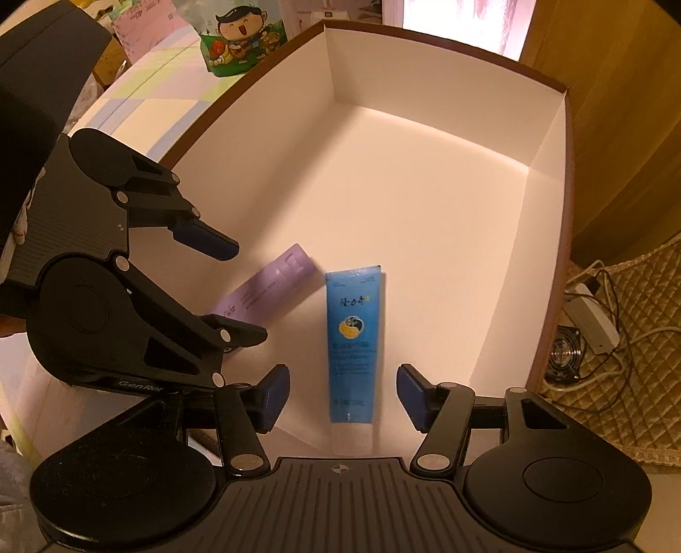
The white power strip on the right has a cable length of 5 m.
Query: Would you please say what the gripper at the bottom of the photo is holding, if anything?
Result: It isn't holding anything
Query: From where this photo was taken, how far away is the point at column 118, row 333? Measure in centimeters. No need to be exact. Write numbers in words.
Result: nine centimetres
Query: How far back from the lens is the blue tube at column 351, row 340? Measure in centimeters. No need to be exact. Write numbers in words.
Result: twenty-two centimetres
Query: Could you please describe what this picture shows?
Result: Black robotic grippers reach over a white, brown-rimmed box containing a blue tube and a purple tube, with a checked cloth and some cables nearby.
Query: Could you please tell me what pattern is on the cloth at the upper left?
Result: Pastel checks
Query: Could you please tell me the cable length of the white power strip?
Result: 5 m
